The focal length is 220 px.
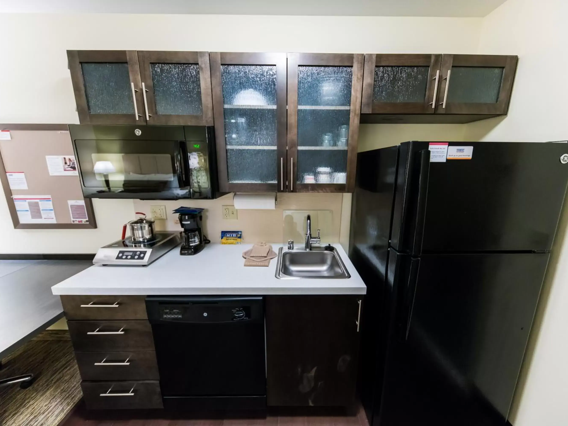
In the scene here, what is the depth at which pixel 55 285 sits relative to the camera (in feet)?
3.95

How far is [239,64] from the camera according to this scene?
49.5 inches

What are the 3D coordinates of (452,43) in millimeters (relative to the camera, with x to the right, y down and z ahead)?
(1130, -1130, 1446)

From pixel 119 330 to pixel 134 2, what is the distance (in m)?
1.88

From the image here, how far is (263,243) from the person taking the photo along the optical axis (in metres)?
1.70

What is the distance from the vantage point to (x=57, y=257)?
1833 mm

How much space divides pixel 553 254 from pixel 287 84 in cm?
162

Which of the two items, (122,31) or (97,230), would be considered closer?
(122,31)

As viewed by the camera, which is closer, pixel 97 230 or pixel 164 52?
pixel 164 52

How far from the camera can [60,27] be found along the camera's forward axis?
4.95 ft

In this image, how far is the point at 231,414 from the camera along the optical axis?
1433 mm

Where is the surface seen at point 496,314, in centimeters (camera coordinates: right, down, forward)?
(107, 51, 108)

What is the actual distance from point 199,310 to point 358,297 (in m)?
0.84

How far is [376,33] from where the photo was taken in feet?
4.77

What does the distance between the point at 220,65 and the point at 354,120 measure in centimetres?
81

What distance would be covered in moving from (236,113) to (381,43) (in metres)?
1.07

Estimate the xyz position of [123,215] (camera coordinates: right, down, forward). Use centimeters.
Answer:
(-122, 2, 177)

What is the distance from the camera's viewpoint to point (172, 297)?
47.1 inches

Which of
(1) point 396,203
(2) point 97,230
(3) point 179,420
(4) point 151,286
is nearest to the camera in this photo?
(1) point 396,203

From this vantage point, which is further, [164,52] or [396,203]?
[164,52]

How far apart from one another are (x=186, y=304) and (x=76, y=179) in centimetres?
129

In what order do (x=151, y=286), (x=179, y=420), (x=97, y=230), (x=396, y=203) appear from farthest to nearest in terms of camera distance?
(x=97, y=230) → (x=179, y=420) → (x=151, y=286) → (x=396, y=203)

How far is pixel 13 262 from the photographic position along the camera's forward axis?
71.8 inches
